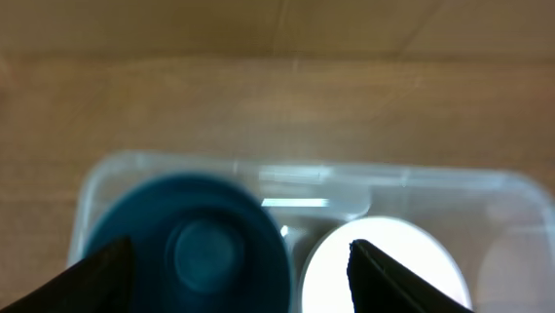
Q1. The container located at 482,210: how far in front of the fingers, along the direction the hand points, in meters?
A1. 0.18m

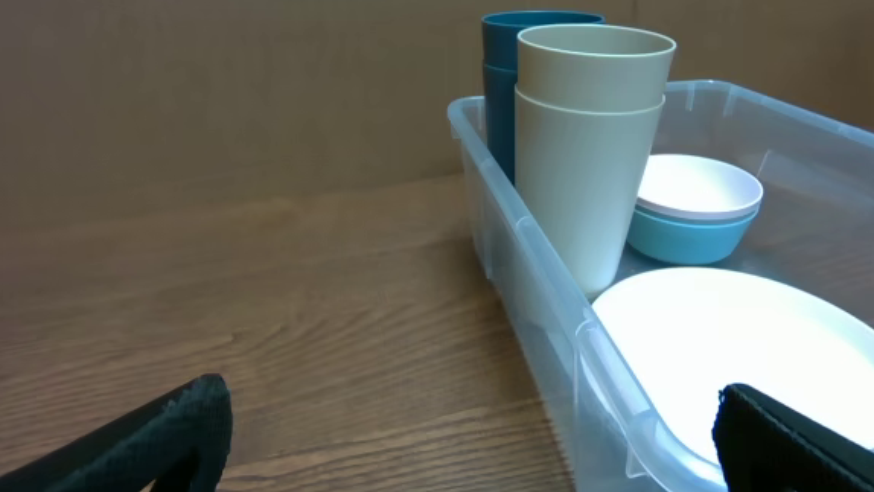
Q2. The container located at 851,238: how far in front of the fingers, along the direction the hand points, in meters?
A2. 0.26m

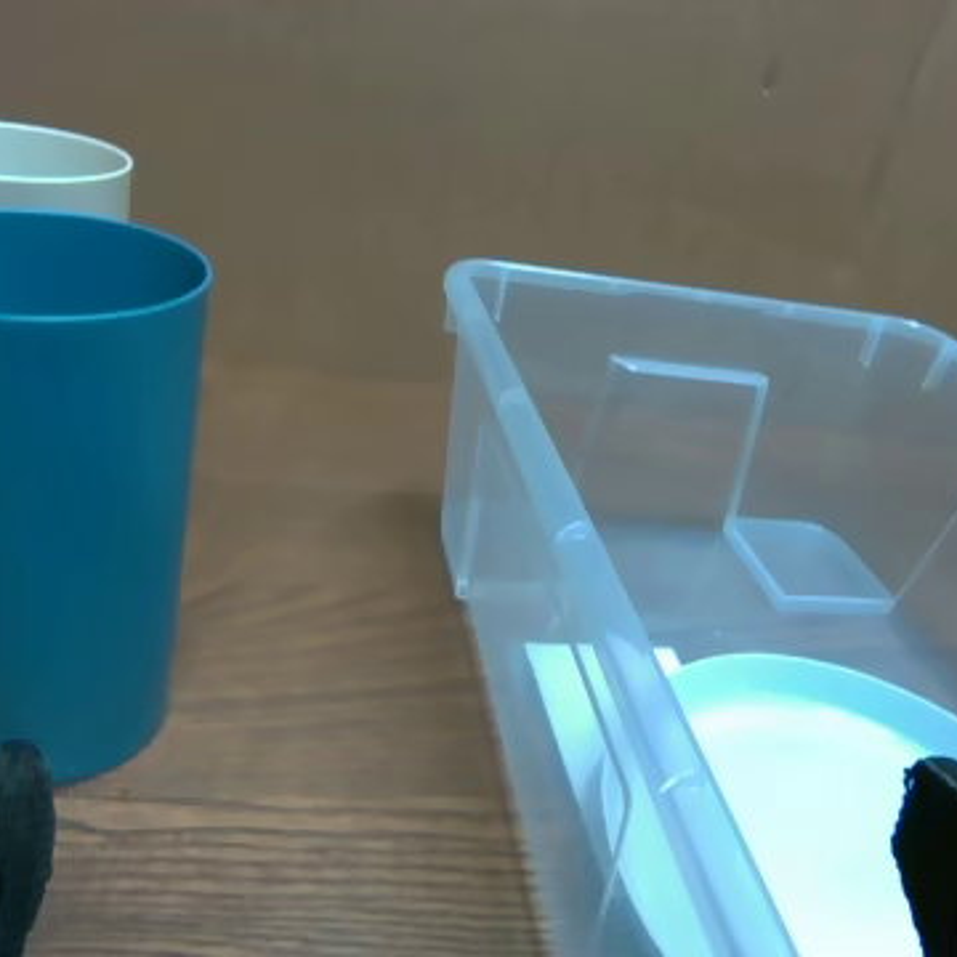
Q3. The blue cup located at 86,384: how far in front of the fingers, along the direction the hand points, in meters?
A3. 0.13m

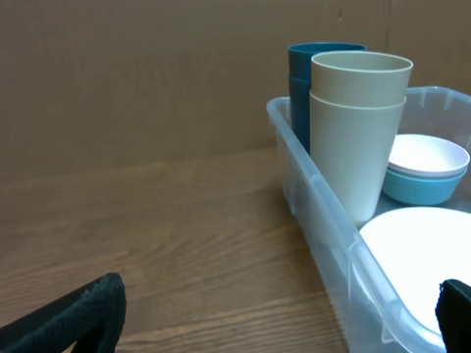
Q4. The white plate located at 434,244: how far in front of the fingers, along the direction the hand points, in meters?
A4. 0.20m

